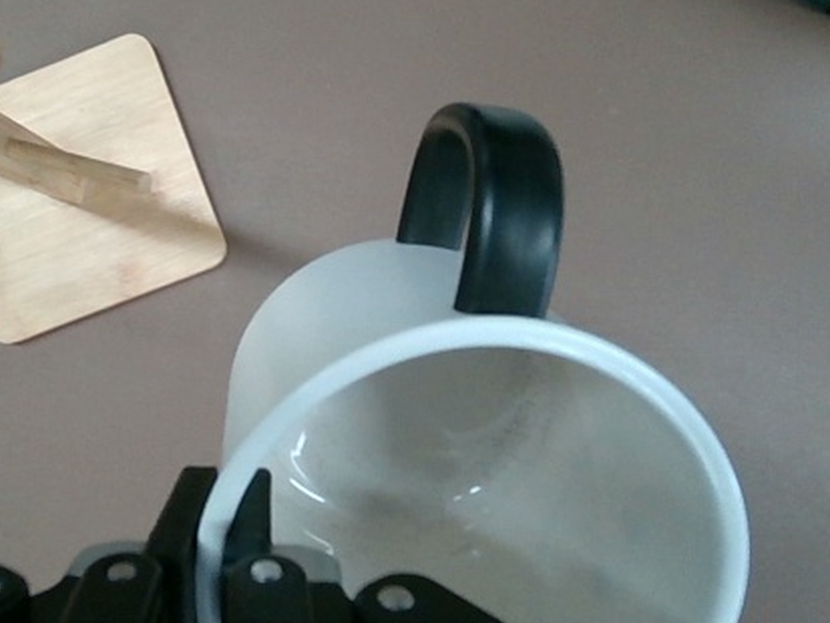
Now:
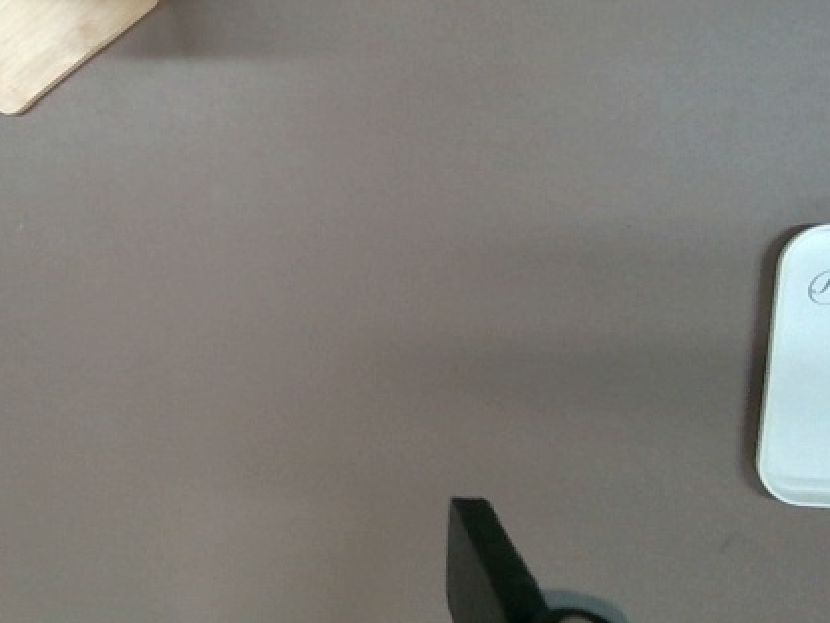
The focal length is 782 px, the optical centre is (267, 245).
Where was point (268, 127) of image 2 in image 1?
hidden
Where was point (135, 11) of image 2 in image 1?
[192, 265]
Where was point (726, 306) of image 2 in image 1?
out of view
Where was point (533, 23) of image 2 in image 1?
hidden
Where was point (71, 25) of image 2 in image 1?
[111, 261]
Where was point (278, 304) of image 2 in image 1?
out of view
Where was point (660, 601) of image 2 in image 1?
out of view
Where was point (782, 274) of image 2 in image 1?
out of view
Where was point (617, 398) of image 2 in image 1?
out of view
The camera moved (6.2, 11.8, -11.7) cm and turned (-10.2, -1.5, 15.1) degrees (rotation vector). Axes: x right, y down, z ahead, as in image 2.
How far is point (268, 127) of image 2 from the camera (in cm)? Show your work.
Match in image 1: hidden, so can't triangulate
Depth: about 61.1 cm
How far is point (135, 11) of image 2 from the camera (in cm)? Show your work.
Match in image 1: (192, 265)
Lens distortion: small
With the camera's turn undone = (192, 265) rotated by (10.2, 1.5, -15.1) degrees = (201, 143)
Disparity in y = 143 - 11 = 132 px
Pixels from centre = 143 - 245 = -102 px
Depth = (focal length * move down - pixels from centre * move ahead) / disparity = (782 * 11.8 - (-102) * (-11.7)) / 132 = (9227.6 - 1193.4) / 132 = 8034.2 / 132 = 60.9 cm
